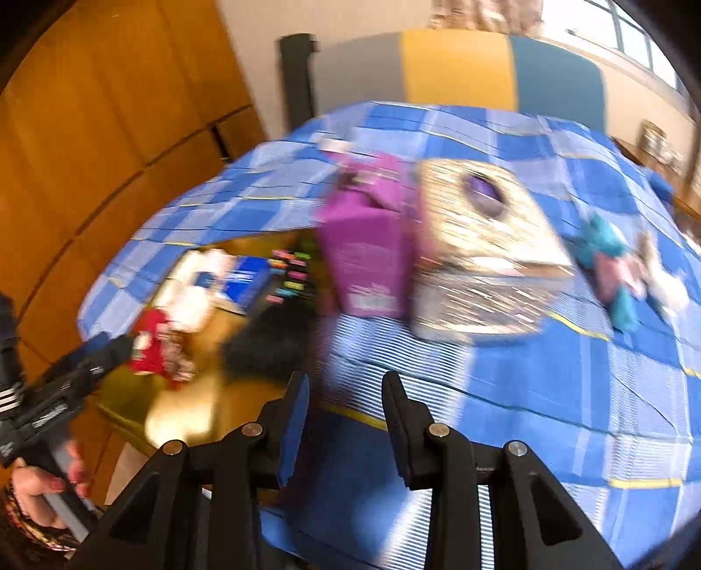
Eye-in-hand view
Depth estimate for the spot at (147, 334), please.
269 millimeters
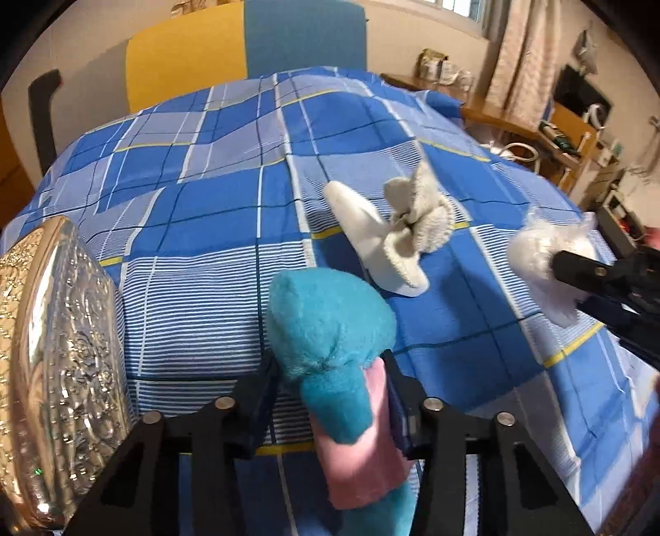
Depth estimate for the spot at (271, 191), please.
244 millimeters
